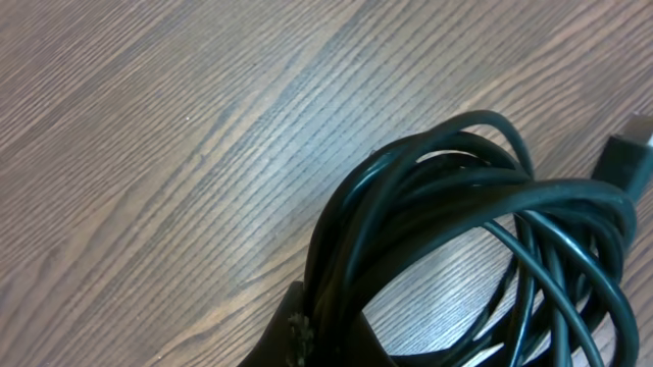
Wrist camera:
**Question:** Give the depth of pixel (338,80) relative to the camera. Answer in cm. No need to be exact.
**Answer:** Close to 27 centimeters.

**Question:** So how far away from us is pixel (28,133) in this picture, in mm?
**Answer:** 273 millimeters from the camera.

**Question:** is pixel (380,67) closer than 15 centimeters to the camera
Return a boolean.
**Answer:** false

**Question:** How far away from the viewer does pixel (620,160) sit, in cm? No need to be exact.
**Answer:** That's 25 centimeters.

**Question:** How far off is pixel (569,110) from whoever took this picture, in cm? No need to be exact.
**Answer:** I'd estimate 26 centimeters.

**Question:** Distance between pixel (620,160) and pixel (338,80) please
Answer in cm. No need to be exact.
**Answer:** 23 centimeters

